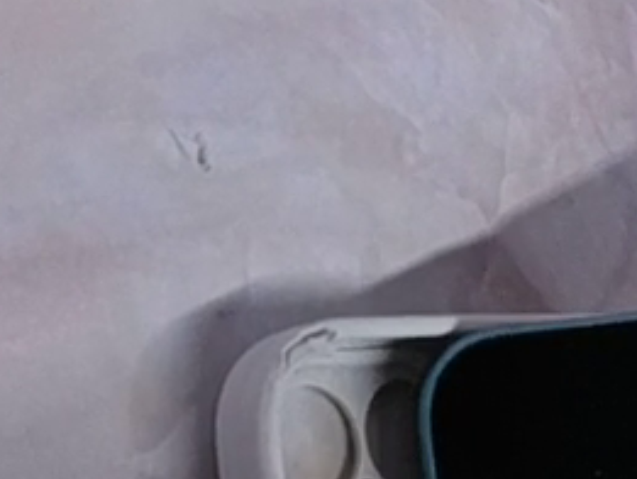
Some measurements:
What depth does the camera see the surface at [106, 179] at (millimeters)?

108 mm

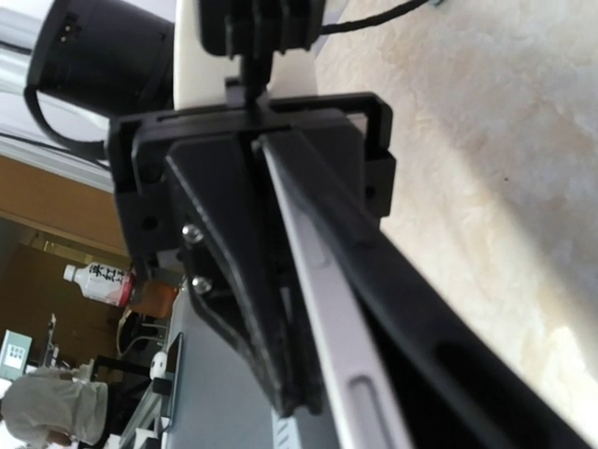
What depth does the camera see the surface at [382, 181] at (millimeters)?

175 mm

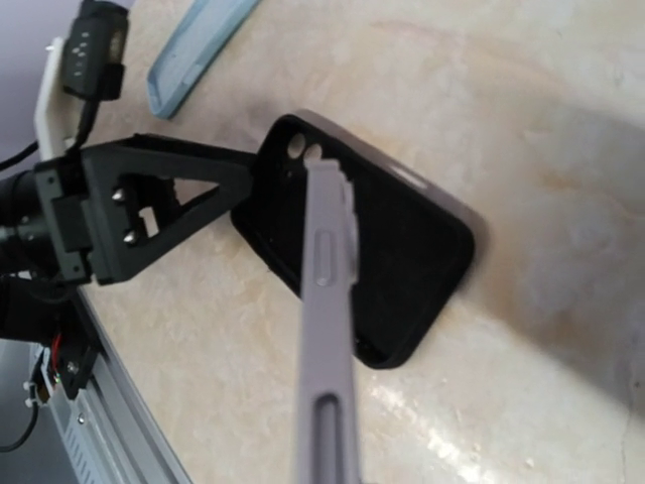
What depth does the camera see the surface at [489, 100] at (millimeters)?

217 mm

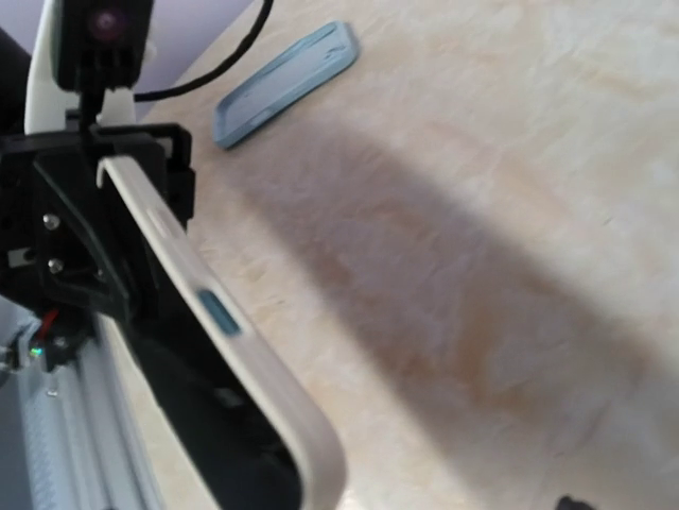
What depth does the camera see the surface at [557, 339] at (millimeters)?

237 mm

